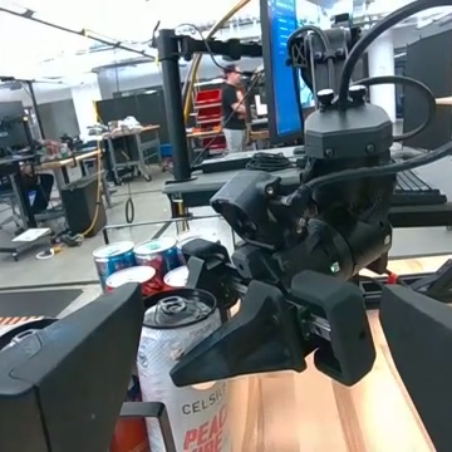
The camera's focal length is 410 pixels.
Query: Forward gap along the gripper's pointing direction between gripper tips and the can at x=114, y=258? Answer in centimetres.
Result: 35.9 centimetres
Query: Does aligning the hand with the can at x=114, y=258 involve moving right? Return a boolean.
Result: false
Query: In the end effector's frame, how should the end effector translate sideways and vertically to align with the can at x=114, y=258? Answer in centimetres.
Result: 14.7 centimetres left, 14.7 centimetres down
